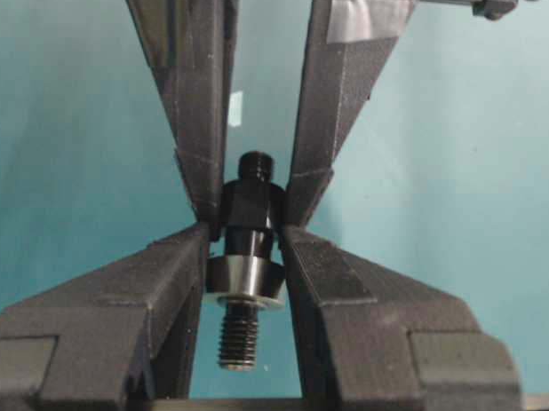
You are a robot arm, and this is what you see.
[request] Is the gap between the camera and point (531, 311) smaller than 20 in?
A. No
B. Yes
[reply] B
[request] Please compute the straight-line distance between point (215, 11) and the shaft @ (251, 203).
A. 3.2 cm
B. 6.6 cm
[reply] B
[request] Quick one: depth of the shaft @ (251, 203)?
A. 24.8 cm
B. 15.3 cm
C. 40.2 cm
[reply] B
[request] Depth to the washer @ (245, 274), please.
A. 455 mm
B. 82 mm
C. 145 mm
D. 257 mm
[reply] C
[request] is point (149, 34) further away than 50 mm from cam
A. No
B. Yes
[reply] B
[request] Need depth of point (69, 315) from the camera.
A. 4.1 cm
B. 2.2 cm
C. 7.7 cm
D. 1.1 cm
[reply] C
